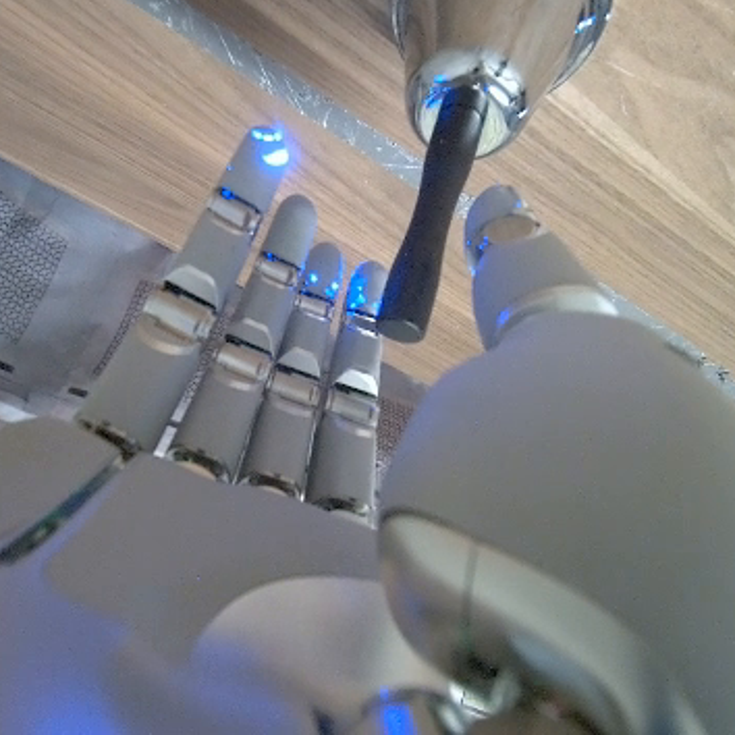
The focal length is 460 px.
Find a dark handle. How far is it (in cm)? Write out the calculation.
Location: (451, 152)
Edges: (396, 341), (469, 87)
Size in pixels = sqrt((469 - 396)^2 + (341 - 87)^2) = 264 px
Actual size: about 8.0 cm
Distance = focal length * actual size / size in pixels = 460 * 8.0 / 264 = 13.9 cm
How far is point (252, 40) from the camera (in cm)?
21.6
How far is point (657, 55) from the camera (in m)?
0.163
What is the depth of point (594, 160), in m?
0.208
